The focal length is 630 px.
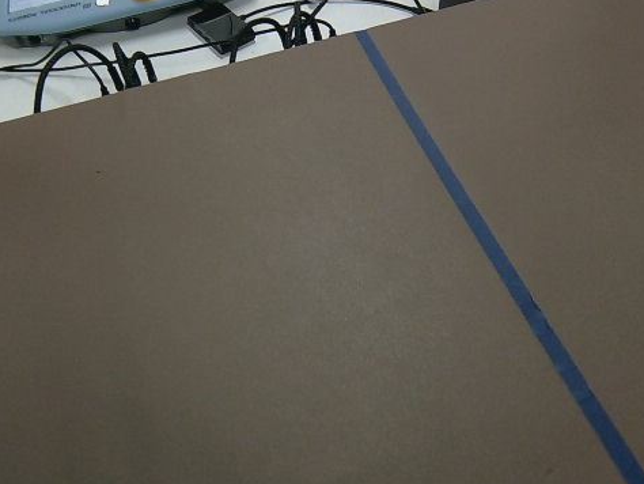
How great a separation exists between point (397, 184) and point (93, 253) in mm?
192

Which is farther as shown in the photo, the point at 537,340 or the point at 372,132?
the point at 372,132

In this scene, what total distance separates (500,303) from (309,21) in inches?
13.52

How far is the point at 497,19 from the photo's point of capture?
1.624 feet

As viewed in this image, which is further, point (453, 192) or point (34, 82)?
point (34, 82)

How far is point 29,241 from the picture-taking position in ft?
1.26

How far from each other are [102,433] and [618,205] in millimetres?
314

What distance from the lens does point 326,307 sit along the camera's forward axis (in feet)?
1.13

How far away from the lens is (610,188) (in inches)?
15.18

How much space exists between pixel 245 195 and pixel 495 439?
20.5 centimetres

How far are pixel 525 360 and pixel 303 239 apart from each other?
139mm

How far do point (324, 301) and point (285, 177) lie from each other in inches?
3.85

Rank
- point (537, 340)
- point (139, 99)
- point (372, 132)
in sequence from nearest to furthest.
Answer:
point (537, 340)
point (372, 132)
point (139, 99)

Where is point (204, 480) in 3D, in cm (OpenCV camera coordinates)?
(-5.4, 11.0, 29.0)

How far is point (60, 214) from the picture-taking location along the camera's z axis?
39.8 cm

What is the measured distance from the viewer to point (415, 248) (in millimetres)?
367

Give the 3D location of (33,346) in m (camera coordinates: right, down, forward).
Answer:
(-0.158, 0.057, 0.340)

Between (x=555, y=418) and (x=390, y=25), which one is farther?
(x=390, y=25)

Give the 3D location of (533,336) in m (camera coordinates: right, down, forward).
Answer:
(0.109, 0.049, 0.328)

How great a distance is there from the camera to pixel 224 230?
15.05 inches

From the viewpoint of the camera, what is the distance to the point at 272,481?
0.946 feet

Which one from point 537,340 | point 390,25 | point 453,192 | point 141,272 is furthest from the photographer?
point 390,25

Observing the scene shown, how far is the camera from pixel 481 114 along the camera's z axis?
1.413 ft
